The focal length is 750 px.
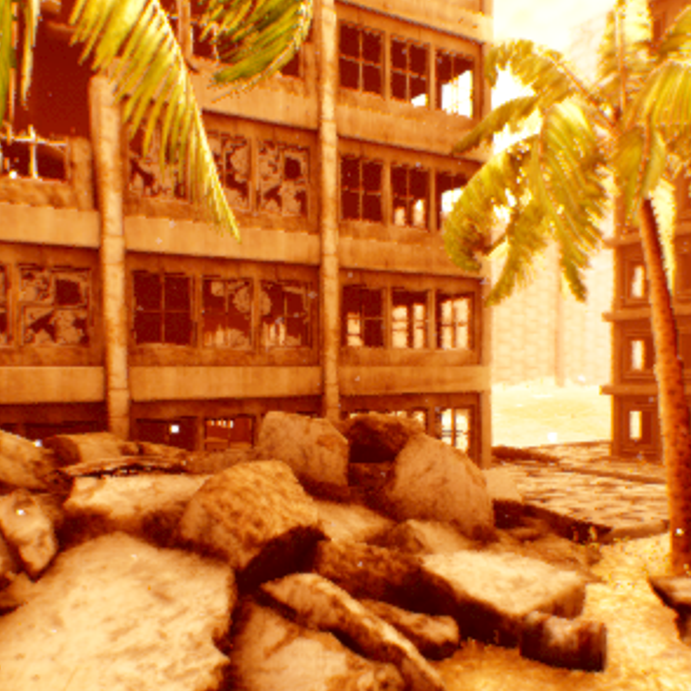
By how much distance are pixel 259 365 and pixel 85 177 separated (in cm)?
518

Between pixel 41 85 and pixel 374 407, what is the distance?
14.7 m

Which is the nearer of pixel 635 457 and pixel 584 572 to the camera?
pixel 584 572

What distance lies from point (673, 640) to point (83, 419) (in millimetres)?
11094

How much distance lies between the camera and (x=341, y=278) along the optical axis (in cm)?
1814

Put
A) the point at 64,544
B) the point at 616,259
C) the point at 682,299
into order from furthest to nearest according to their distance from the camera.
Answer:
the point at 616,259 > the point at 682,299 > the point at 64,544

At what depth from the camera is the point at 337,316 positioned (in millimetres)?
17786

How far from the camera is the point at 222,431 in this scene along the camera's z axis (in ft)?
114

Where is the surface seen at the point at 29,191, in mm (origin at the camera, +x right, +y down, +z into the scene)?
(-5940, -2783, 14446)

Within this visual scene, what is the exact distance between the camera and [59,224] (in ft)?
47.8

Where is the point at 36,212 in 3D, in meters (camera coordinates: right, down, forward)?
(-5.79, -2.38, 14.36)

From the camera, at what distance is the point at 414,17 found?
19.5m

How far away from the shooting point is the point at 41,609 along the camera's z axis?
8.53 metres

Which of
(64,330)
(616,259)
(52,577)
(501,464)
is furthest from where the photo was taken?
(616,259)

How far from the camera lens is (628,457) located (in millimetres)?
32029

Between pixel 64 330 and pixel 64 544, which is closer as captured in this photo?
pixel 64 544

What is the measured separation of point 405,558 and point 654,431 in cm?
2443

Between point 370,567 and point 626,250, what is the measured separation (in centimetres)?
2671

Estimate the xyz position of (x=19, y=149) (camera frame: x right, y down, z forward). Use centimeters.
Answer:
(-745, -435, 1771)

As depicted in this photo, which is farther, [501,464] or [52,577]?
[501,464]

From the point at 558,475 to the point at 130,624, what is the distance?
17481 mm

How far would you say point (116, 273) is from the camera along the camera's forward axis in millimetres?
15030

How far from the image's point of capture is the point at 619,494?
1953cm
